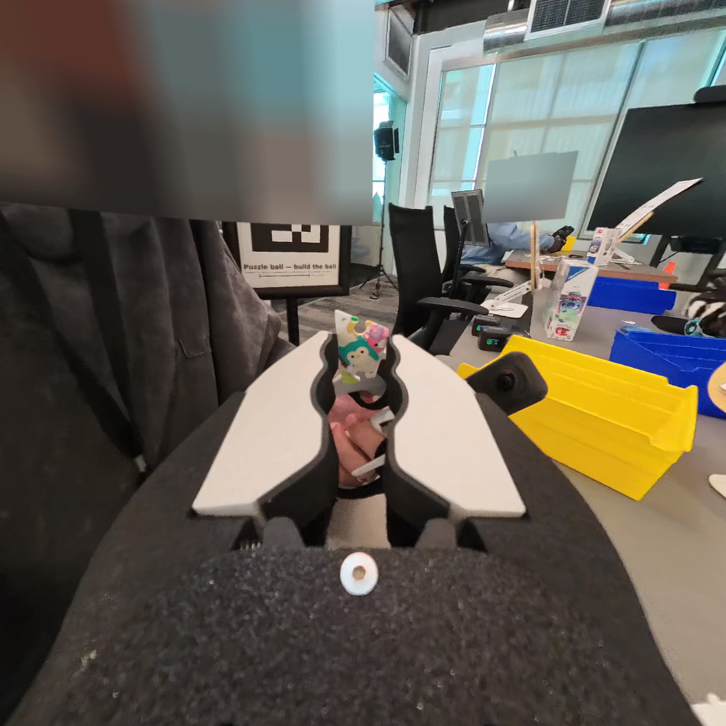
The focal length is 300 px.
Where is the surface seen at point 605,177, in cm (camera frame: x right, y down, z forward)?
(225.3, -171.9, 282.9)

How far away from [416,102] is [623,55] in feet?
7.713

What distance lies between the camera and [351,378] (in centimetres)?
15.4

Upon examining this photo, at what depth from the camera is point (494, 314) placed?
1.158m

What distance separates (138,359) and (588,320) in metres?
1.378

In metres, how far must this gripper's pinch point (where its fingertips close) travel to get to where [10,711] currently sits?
0.332

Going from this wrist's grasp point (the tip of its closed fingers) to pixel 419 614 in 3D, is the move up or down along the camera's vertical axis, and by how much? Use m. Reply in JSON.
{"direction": "down", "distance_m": 0.047}

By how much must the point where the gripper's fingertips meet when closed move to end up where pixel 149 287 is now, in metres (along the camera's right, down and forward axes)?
(-0.193, -0.058, 0.133)

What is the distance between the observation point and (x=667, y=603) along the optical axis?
0.954ft

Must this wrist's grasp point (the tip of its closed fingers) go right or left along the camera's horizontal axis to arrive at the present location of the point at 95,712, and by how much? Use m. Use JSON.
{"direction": "left", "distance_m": 0.032}

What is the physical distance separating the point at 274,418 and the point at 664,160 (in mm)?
4022

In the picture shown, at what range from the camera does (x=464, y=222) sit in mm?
1755

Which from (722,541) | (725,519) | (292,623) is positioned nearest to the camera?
(292,623)

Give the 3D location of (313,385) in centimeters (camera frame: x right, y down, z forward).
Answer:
(-1.5, 0.7, 9.5)

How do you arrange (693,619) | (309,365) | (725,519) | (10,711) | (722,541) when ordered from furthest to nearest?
(725,519), (722,541), (693,619), (10,711), (309,365)

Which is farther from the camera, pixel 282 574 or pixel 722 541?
pixel 722 541

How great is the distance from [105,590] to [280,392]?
5.4cm

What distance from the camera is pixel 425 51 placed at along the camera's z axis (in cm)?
402.8

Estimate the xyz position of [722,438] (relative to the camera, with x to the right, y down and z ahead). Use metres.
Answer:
(0.616, 0.129, 0.522)

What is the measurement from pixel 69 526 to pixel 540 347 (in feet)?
2.316

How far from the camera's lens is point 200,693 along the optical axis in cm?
3.8

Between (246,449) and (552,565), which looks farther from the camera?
(246,449)

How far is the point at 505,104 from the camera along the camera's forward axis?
410.9 centimetres

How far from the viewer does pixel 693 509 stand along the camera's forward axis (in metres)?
0.387

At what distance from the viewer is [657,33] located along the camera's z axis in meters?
3.140

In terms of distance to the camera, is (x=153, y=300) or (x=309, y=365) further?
(x=153, y=300)

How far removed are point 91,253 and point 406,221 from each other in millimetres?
1195
